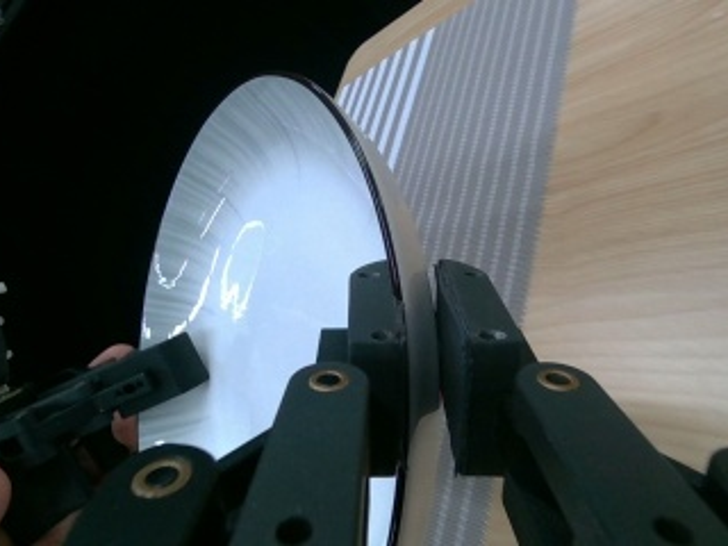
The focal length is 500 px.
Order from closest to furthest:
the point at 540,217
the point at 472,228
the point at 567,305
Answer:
1. the point at 567,305
2. the point at 540,217
3. the point at 472,228

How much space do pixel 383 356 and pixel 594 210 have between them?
208mm

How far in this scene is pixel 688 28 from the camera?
0.801ft

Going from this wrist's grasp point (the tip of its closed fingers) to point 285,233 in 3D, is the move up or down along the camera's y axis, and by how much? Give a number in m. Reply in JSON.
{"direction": "up", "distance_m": 0.020}

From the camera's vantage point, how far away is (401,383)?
0.074 m

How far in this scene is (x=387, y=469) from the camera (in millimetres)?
75

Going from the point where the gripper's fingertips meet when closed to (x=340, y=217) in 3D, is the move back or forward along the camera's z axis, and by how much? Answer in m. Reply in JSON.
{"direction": "forward", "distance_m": 0.026}

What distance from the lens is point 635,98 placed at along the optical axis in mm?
251

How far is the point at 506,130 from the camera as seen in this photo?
0.320 meters

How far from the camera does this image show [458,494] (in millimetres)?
237

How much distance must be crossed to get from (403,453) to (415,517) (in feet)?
0.037

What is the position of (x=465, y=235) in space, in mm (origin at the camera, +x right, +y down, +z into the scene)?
(64, -24, 310)

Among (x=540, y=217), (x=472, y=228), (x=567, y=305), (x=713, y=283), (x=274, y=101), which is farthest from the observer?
(x=472, y=228)

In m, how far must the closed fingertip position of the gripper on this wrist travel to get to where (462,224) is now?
0.213

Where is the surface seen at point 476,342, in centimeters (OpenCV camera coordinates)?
(1.6, 1.0, 7.1)

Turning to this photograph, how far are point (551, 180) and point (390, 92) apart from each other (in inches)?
9.86

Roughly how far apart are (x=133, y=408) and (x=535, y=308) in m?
0.190

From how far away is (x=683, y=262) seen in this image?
0.200 metres

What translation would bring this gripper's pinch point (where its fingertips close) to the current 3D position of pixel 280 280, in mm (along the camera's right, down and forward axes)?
(-39, -4, 55)

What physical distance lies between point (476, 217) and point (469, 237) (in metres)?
0.014

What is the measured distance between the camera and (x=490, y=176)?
31.5cm

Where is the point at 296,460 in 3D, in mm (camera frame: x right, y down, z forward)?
(-7, 20, 54)

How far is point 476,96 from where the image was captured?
36.1cm

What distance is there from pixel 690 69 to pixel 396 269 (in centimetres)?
23.1

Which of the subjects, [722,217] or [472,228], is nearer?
[722,217]

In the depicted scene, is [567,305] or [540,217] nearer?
[567,305]
